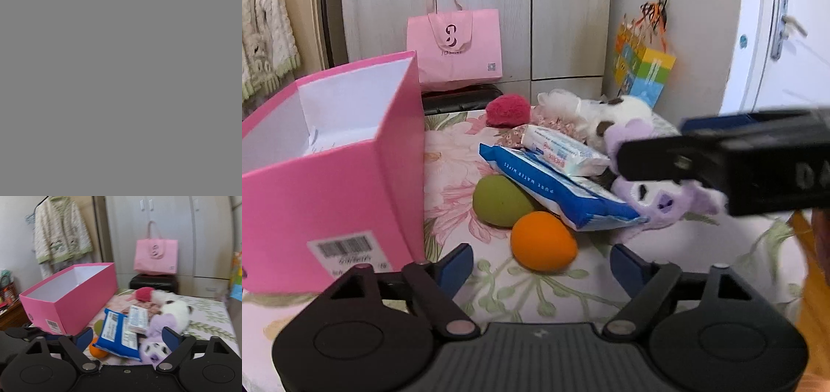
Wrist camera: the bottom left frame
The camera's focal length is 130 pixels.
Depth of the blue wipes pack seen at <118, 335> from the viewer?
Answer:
9.0 inches or so.
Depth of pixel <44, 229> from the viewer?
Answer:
33.1 inches or so.
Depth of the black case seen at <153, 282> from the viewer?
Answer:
35.2 inches or so.
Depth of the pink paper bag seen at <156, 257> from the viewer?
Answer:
35.0 inches or so.
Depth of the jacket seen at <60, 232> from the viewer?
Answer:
37.8 inches or so.
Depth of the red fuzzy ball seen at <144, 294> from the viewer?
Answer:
15.6 inches or so.
